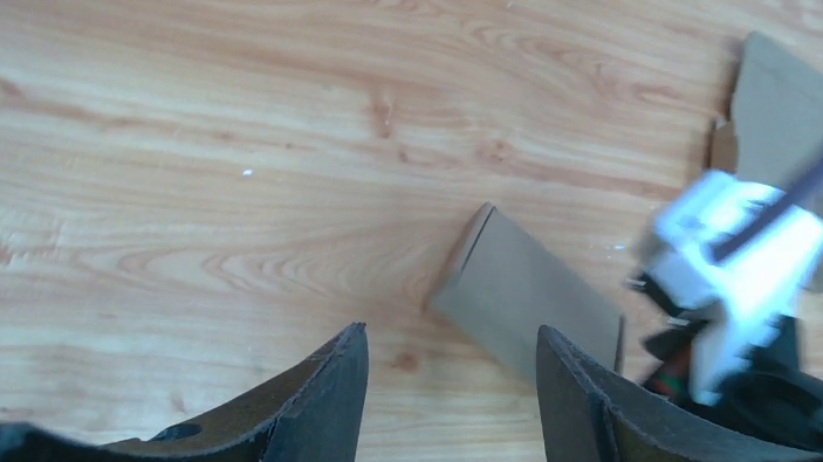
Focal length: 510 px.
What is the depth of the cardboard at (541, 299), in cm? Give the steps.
Real size ≈ 8.2 cm
Edge pixels: (497, 359), (566, 266)
Size in pixels = sqrt((566 - 497)^2 + (359 - 266)^2) = 116 px
Distance from the camera = focal length * real size / size in pixels = 510 * 8.2 / 116 = 36.1 cm
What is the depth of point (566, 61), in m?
0.426
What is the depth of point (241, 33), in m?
0.330
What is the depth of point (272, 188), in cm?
31.8
